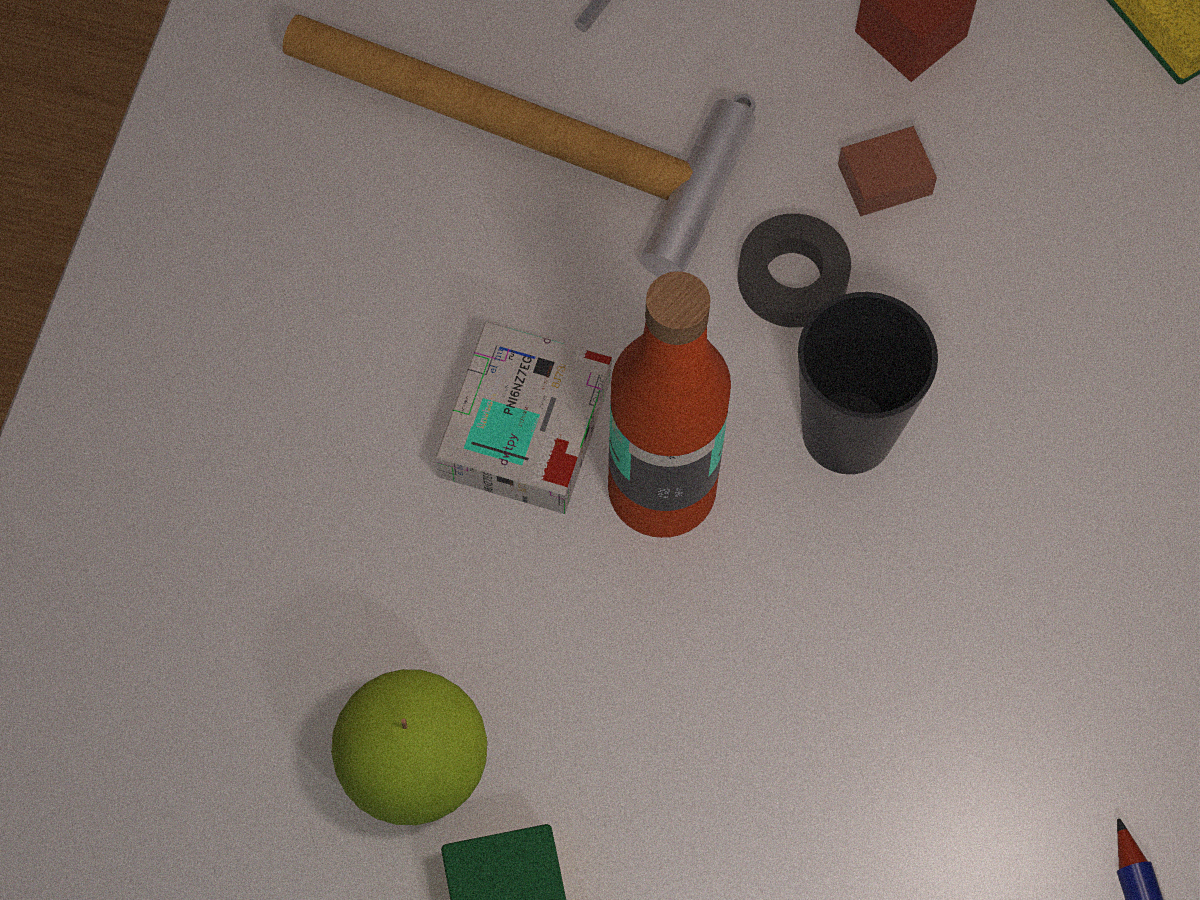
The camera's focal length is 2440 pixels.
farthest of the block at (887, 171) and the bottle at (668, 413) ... the block
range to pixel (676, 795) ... 1.28m
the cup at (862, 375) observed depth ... 1.35m
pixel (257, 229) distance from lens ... 1.41m
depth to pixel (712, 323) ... 1.39m
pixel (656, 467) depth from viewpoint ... 1.24m
